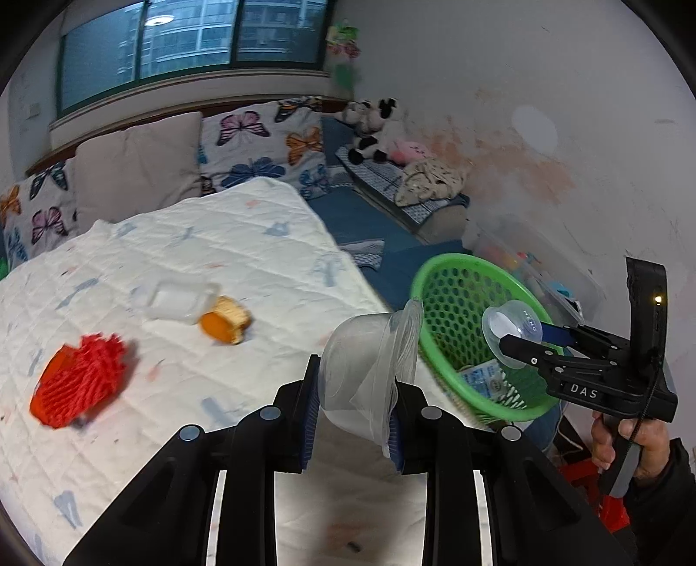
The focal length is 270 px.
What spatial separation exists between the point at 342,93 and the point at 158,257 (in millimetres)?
1652

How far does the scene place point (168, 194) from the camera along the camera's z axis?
78.8cm

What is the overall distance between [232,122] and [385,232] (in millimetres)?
760

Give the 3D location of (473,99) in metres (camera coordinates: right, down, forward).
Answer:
(0.500, -0.777, 0.759)

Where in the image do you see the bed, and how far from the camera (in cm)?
(244, 261), 32.6 cm

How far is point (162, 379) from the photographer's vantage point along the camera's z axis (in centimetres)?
19.7

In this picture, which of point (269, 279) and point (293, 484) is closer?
point (293, 484)

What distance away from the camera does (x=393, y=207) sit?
1048 millimetres

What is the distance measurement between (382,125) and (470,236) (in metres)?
0.640

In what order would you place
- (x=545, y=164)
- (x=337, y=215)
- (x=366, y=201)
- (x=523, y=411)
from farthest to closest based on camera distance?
(x=366, y=201) → (x=337, y=215) → (x=545, y=164) → (x=523, y=411)

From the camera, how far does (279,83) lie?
1.348 meters

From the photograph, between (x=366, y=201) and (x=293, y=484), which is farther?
(x=366, y=201)

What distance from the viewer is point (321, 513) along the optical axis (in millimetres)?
147

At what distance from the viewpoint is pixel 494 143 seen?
0.774 metres

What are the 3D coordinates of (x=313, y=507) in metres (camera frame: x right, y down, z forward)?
(-0.024, 0.154, 0.150)

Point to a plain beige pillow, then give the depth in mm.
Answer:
(131, 174), 672 mm

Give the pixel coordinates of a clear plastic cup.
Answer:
(366, 370)

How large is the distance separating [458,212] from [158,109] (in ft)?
5.930

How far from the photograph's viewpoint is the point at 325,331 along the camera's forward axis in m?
0.267

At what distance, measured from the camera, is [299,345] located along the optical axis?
251 mm
